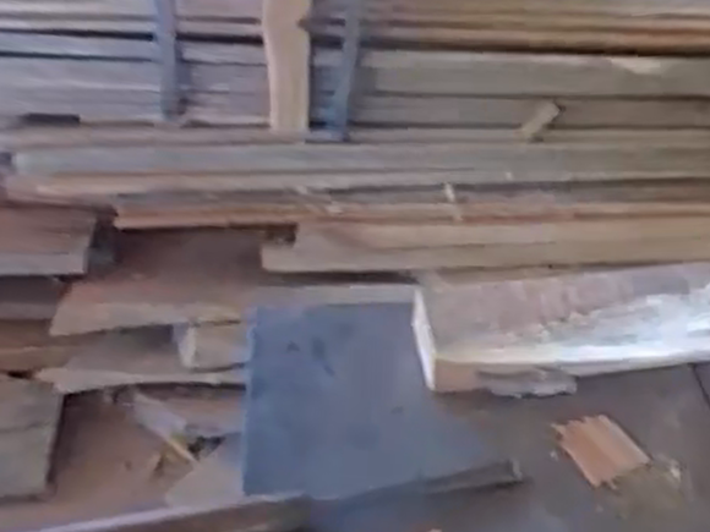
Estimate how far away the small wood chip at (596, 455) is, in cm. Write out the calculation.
Endpoints: (553, 427), (650, 461)
Actual span ≈ 6.9 cm
Apparent span = √((650 - 553)² + (461 - 427)²) = 103 px
Focal length ≈ 940 px
Distance = focal length · actual span / apparent span = 940 · 6.9 / 103 = 63.0 cm
